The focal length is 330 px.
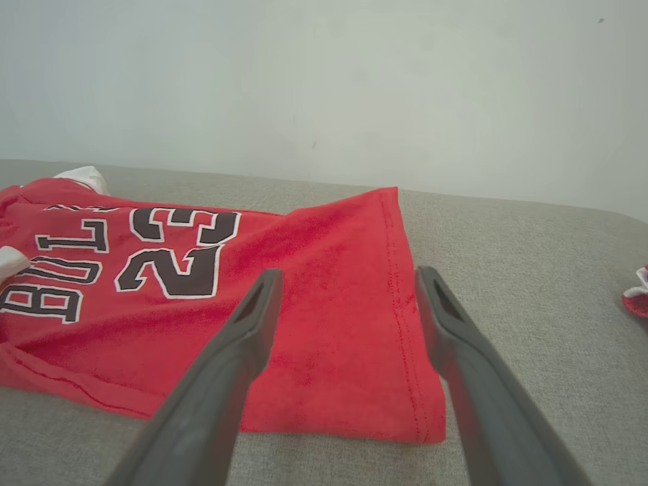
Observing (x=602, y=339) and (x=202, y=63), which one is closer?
(x=602, y=339)

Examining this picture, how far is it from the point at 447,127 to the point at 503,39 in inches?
5.17

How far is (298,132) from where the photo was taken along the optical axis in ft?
1.84

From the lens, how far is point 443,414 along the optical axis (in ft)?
0.51

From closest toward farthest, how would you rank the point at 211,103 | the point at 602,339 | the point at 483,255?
the point at 602,339
the point at 483,255
the point at 211,103

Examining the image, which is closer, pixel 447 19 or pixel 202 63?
pixel 447 19

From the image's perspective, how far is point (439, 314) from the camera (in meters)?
0.09

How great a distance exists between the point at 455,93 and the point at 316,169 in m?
0.25

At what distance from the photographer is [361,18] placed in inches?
18.16

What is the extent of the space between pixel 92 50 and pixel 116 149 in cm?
15.9

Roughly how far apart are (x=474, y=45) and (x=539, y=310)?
39.0 centimetres

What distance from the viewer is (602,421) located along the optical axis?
0.531 ft

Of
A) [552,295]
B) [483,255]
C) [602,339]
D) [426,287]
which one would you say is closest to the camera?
[426,287]

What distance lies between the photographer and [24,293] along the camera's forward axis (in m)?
0.24

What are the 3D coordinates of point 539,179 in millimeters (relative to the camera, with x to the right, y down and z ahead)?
(356, -106, 513)

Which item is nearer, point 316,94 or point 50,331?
point 50,331

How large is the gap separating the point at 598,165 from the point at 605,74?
13.3 cm

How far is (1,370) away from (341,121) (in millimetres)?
487

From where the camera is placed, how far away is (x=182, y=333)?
21.2 centimetres

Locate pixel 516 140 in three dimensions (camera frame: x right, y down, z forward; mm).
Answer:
(299, -162, 492)

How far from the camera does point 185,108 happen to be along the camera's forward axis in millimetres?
581

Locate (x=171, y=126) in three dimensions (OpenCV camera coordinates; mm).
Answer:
(-257, -198, 603)

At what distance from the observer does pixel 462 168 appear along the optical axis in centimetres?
53.3
